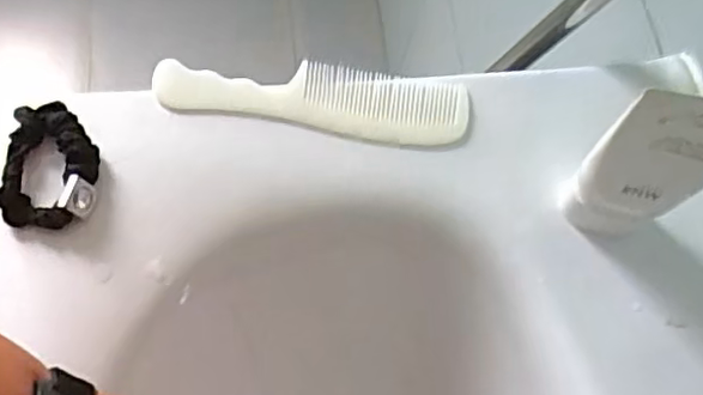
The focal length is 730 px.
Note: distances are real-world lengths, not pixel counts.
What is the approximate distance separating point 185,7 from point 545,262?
4.918ft

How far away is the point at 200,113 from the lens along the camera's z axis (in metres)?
0.490

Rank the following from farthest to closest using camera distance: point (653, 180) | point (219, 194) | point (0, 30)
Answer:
point (0, 30) → point (219, 194) → point (653, 180)

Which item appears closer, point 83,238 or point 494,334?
point 83,238

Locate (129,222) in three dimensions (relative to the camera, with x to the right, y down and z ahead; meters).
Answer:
(-0.141, 0.016, 0.459)

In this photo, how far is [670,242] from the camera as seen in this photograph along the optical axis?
1.575ft

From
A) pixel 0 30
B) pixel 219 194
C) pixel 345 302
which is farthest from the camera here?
pixel 0 30

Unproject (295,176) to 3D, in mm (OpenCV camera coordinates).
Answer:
(-38, -14, 494)

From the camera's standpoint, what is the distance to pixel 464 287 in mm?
528

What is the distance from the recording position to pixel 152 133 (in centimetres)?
48.5

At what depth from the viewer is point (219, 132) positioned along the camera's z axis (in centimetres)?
48.8

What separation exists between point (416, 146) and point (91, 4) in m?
1.602

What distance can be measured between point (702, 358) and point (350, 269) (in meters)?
0.228

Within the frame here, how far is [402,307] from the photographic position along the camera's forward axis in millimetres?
542

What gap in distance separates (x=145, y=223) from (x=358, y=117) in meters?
0.158

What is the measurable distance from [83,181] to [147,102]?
7.7 centimetres

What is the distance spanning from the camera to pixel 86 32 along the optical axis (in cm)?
188.7

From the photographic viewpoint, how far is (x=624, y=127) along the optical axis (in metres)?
0.396

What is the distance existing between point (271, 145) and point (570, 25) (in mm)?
239

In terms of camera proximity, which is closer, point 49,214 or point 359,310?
point 49,214

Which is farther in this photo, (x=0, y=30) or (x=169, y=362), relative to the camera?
(x=0, y=30)

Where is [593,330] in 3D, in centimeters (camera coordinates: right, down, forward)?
(15.7, 8.7, 50.3)

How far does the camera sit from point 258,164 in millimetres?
488
